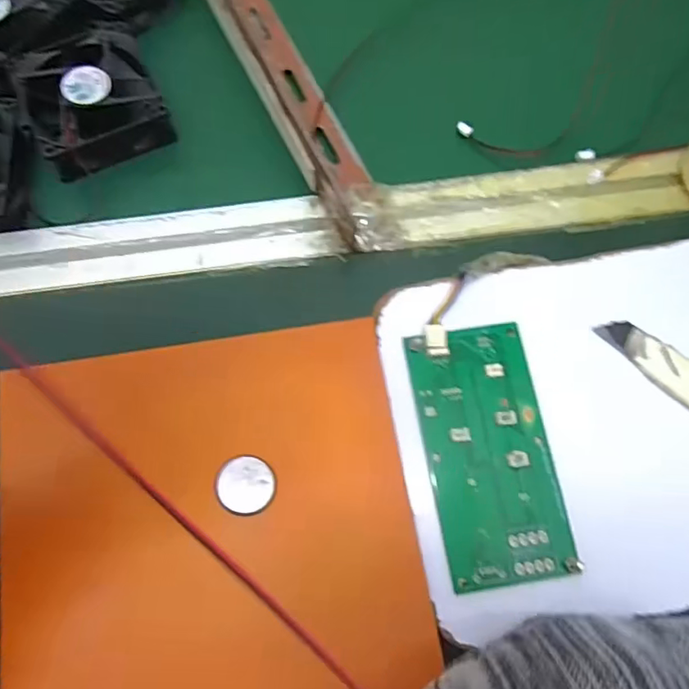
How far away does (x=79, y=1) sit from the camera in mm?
373

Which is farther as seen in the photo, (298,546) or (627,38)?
(627,38)

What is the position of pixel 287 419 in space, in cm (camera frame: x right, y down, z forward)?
(-3.0, 4.0, 28.8)

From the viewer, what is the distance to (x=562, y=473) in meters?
0.29

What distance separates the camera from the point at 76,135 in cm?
33.9

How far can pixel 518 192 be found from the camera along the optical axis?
366mm

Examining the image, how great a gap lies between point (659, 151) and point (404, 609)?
1.080 feet

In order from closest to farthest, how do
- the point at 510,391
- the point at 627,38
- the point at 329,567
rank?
the point at 329,567 < the point at 510,391 < the point at 627,38

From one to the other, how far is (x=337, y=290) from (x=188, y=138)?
0.17 meters

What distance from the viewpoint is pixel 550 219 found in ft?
1.18

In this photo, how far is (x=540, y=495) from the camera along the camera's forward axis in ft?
0.92

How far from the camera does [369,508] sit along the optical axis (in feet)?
0.89

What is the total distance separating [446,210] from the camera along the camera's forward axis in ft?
1.17

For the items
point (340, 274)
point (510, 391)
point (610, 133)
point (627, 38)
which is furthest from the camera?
point (627, 38)

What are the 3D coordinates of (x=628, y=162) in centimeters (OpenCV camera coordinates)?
(18.2, -11.5, 37.1)

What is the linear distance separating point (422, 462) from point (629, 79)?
322 mm

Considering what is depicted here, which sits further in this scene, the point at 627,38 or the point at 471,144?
the point at 627,38

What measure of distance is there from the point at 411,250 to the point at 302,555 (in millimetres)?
192

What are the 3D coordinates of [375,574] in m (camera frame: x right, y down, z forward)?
(0.015, 0.113, 0.262)

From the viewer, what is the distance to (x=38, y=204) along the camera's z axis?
34.7 centimetres

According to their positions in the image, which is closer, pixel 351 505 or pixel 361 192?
pixel 351 505

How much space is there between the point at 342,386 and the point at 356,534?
0.256 ft

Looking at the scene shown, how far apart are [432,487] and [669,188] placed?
0.26 meters
